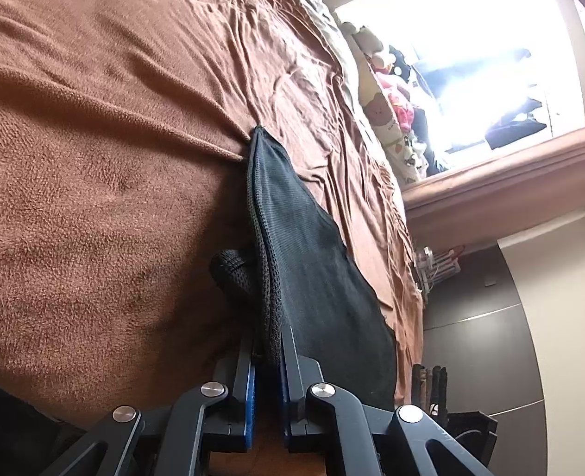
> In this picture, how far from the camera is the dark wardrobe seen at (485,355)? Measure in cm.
I'd say 143.3 cm.
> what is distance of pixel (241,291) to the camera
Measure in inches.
Maybe 5.2 in.
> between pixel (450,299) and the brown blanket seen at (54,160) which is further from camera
It would be pixel (450,299).
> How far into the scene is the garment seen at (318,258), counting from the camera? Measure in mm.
It's roughly 330 mm from the lens.
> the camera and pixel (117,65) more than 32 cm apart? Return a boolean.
false
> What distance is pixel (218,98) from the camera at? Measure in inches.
10.2 in.
